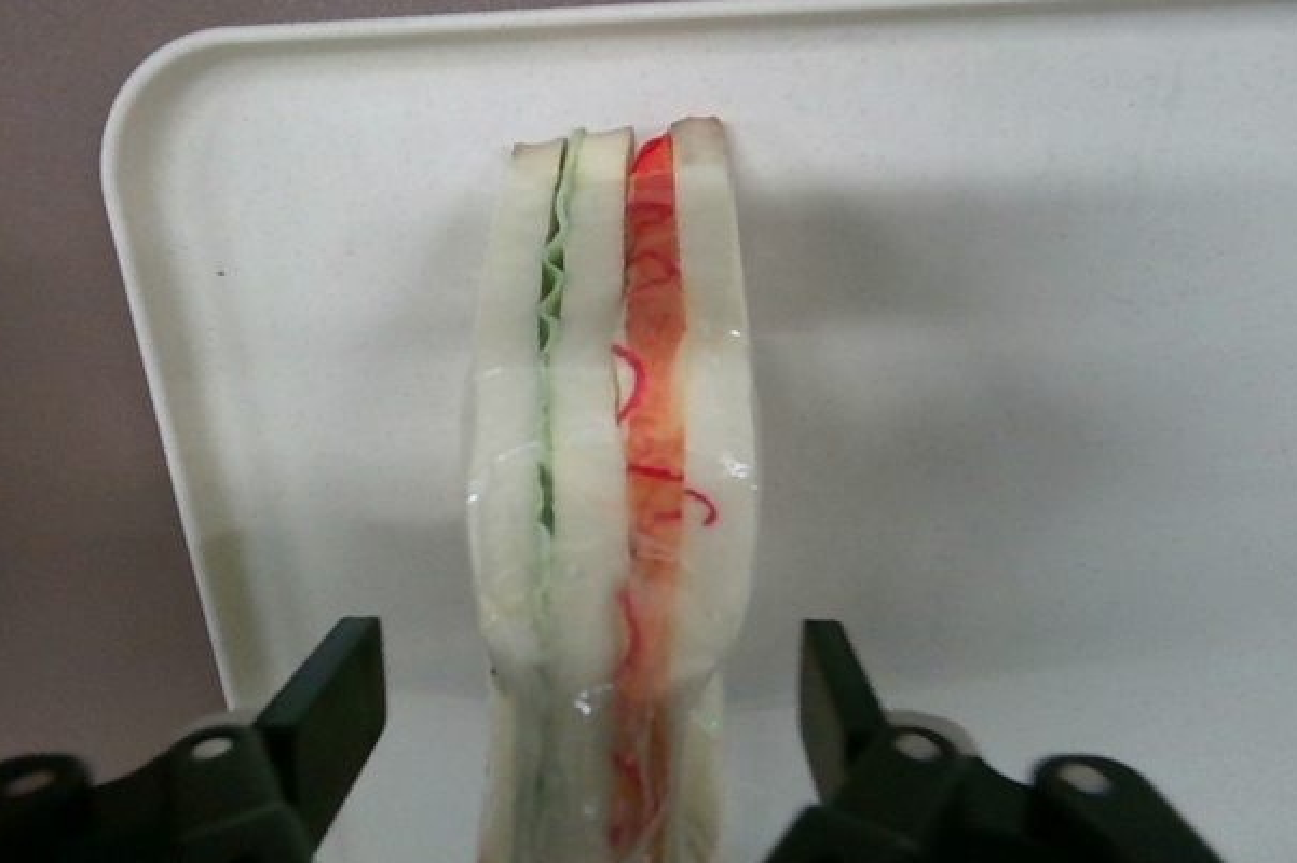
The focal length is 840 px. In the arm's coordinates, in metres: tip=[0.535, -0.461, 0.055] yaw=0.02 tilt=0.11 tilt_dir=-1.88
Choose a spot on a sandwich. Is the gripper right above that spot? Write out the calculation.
Sandwich: pixel (613, 490)
Going straight down, the gripper lands at: (597, 641)
Error right in the image ≈ 0.005 m
Error up in the image ≈ 0.038 m
Image right, in the arm's axes = (cos(yaw), sin(yaw)) = (cos(0.02), sin(0.02)) = (1.000, 0.020)
Image up, in the arm's axes = (-sin(yaw), cos(yaw)) = (-0.020, 1.000)
Move = error right · image right + error up · image up = 0.005 · (1.000, 0.020) + 0.038 · (-0.020, 1.000) = (0.004, 0.038) m
New position = tip + move = (0.535, -0.461) + (0.004, 0.038) = (0.539, -0.423) m
Distance to move = √(0.004² + 0.038²) = 0.038 m
Lined up (within 0.02 m)? 0.038 ≥ 0.02, so no
